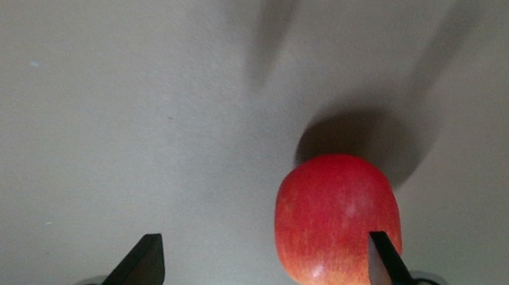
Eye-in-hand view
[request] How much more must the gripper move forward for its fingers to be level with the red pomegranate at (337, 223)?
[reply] 0.6 cm
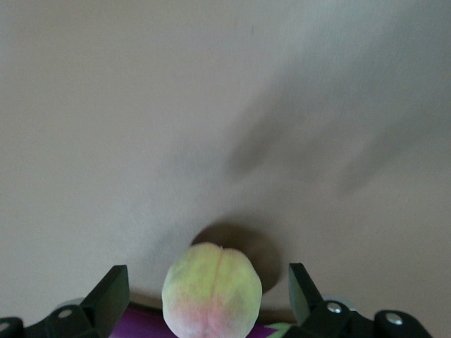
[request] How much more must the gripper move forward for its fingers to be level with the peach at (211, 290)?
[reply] 2.9 cm
